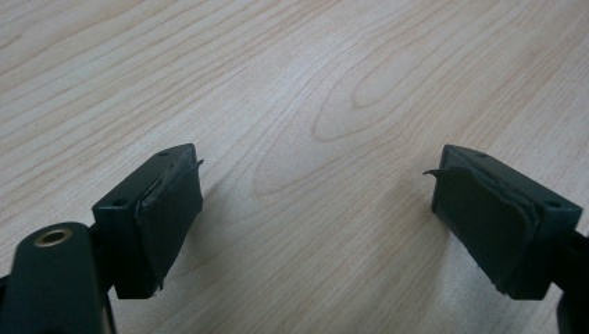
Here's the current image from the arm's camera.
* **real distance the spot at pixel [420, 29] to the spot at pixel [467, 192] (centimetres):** 9
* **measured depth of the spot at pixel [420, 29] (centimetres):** 14
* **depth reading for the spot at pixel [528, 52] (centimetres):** 13
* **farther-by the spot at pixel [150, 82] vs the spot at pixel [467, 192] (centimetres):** 5
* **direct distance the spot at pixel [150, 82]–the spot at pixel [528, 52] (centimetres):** 17
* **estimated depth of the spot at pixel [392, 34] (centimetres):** 14
